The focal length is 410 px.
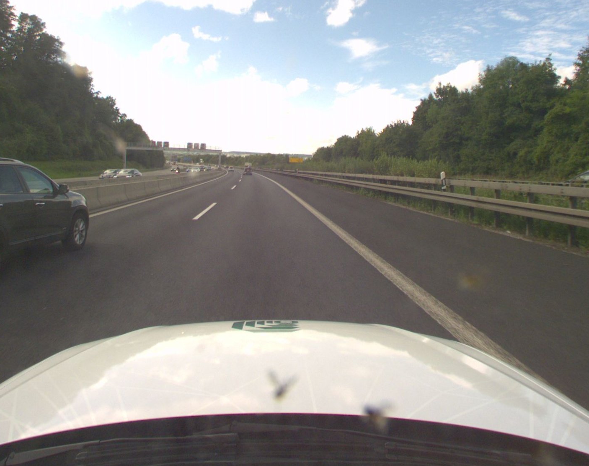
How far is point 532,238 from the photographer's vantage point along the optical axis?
31.0 ft

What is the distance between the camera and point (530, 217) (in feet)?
33.3

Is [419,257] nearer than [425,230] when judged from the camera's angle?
Yes

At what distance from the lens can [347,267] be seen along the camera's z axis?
21.0ft

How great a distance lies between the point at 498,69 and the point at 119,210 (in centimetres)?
4733

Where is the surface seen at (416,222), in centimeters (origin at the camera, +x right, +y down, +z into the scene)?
(326, -35, 1156)

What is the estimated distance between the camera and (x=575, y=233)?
9.04 metres

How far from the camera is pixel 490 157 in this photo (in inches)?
1866

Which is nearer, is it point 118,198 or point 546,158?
point 118,198

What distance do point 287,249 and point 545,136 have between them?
40.8m

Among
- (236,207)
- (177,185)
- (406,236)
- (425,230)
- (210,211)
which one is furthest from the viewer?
(177,185)

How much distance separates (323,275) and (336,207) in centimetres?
943

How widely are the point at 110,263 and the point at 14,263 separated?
1334mm

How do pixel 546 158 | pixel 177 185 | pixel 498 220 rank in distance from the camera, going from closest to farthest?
pixel 498 220
pixel 177 185
pixel 546 158

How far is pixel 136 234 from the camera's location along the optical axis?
9.29 metres

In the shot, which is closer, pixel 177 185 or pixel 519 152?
pixel 177 185

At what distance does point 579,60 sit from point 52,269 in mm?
46304

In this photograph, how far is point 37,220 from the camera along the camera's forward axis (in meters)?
6.23

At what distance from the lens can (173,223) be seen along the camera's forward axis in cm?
1122

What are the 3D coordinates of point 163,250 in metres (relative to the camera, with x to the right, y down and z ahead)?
(-2.51, 0.32, 7.64)

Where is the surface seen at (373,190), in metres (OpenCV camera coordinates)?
(4.25, -2.38, 22.81)

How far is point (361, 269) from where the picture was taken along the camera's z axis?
6.40 metres

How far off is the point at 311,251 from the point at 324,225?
3427 millimetres
